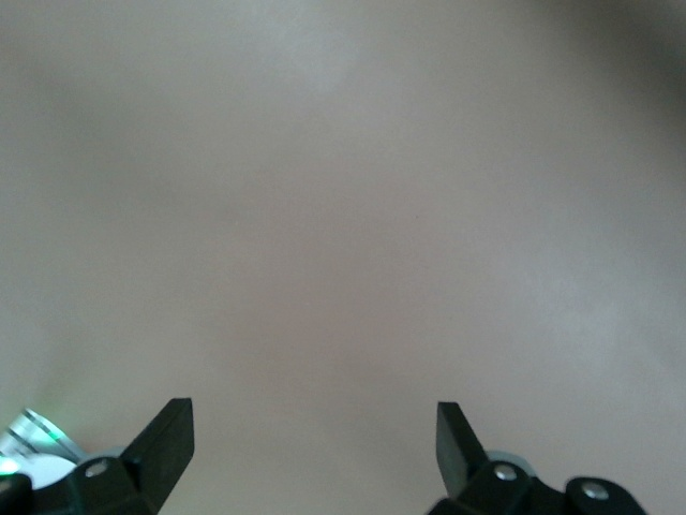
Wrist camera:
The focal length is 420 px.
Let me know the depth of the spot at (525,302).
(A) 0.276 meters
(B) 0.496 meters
(B)
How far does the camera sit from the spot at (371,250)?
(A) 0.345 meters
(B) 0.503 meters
(B)
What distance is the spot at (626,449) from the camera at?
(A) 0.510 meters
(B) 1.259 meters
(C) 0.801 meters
(A)
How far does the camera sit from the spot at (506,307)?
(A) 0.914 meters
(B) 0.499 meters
(B)
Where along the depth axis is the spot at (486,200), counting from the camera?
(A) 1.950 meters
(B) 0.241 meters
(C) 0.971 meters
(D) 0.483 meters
(D)
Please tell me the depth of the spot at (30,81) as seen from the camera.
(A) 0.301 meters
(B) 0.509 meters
(B)
